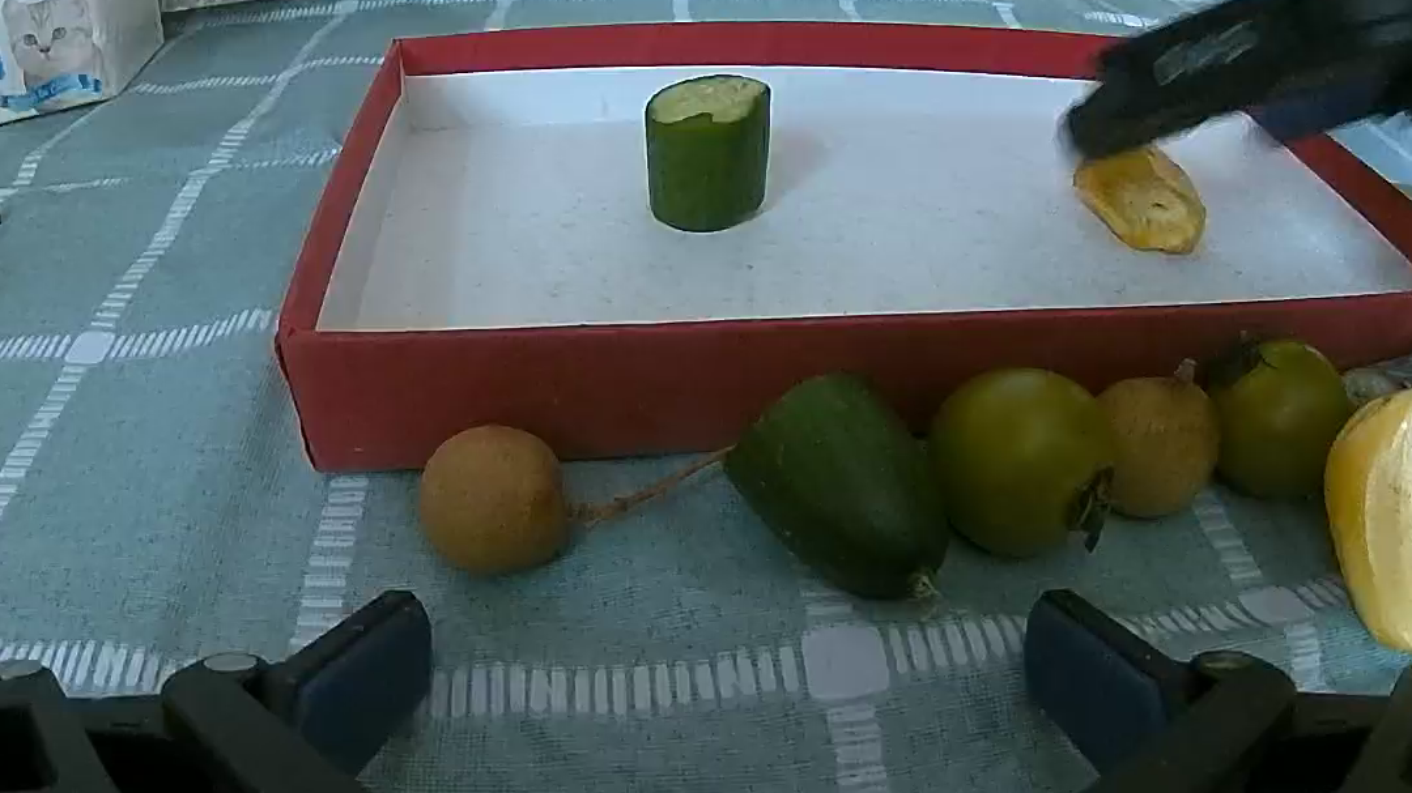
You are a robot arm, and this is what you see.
If I want to set a napkin beside the green-yellow round fruit at (x=1023, y=461) on the side away from the brown round longan-like fruit at (x=493, y=501), which side of the green-yellow round fruit at (x=1023, y=461) is that in the image, right or left? Return JSON.
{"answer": "right"}
Would a student be correct in claiming the camera is closer to the upright cut green cucumber stub than to the green-yellow round fruit at (x=1023, y=461)? Return JSON.
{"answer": "no"}
Which direction, right or left, should a viewer glance to move from the brown round longan-like fruit at (x=493, y=501) over to the green-yellow round fruit at (x=1023, y=461) in this picture? Return JSON.
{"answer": "right"}
If a bug swapped left and right in a detector, which object would it wrongly call the right one, the dark green oval fruit at (x=840, y=501) or the chunk? Return JSON.
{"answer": "the dark green oval fruit"}
Which wording, farther from or closer to, turns 'the brown round longan-like fruit at (x=493, y=501) is ___ the lens than the upright cut green cucumber stub' into an incorrect statement? Return JSON.
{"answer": "farther from"}
If the right half of the photo were blacked out, could you still see the chunk? Return JSON.
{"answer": "no"}
